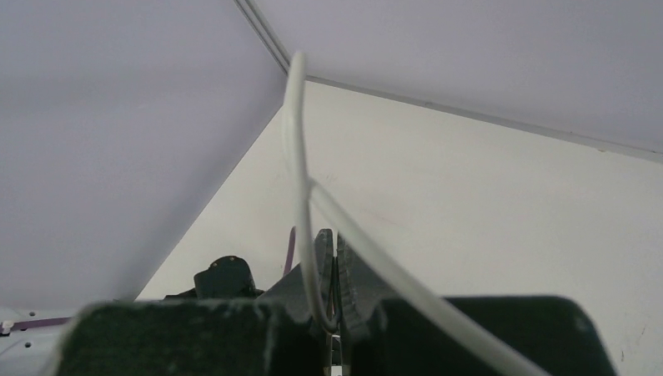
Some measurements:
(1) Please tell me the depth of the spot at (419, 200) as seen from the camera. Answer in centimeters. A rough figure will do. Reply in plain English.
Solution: The camera sees the spot at (419, 200) at a depth of 65 centimeters.
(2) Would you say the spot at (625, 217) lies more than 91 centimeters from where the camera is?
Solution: No.
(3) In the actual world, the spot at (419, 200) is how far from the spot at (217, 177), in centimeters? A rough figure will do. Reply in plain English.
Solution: The distance of the spot at (419, 200) from the spot at (217, 177) is about 54 centimeters.
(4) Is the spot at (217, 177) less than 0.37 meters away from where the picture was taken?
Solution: No.
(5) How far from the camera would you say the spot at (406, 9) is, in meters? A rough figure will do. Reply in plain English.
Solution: In camera coordinates, the spot at (406, 9) has a depth of 0.58 meters.
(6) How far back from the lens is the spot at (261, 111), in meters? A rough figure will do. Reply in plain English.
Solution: Looking through the camera, the spot at (261, 111) is about 0.96 meters away.
